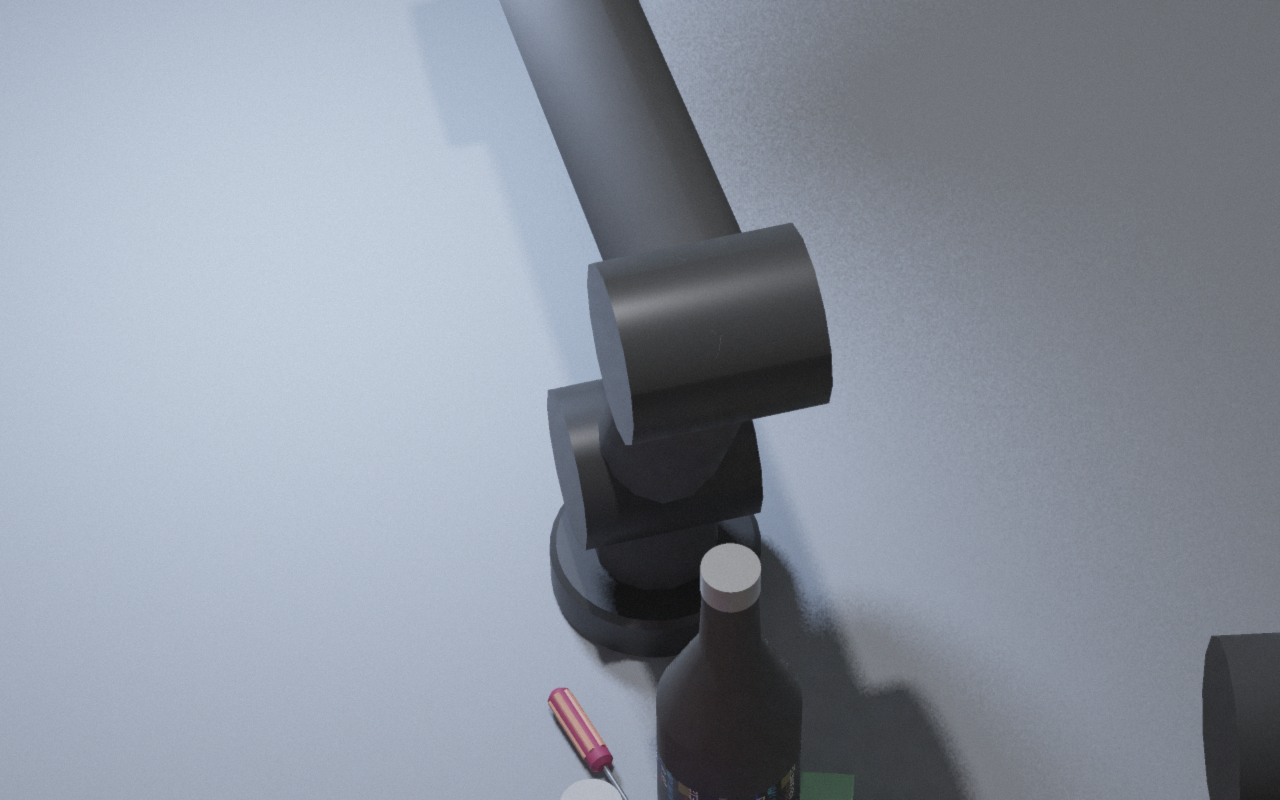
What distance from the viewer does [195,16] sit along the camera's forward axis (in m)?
2.61

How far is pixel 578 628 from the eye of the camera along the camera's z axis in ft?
7.50

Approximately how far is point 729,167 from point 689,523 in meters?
0.38

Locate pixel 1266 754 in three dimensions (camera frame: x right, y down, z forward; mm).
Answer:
(289, 163, 1813)

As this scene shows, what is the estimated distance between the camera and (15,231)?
2.49 metres

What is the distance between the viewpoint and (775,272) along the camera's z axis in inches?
76.01

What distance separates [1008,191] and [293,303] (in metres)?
0.46

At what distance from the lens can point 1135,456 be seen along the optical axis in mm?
2369

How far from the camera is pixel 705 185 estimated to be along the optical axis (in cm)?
200.7

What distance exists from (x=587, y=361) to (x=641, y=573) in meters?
0.21

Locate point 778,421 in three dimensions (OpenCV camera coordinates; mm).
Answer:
(84, 13, 2389)

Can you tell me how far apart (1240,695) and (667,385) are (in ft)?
1.04

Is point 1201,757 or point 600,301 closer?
point 600,301

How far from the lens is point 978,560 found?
7.617 ft

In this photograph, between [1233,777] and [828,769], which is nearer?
[1233,777]

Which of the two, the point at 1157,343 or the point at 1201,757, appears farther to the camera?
the point at 1157,343

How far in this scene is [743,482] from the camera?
219.3 cm
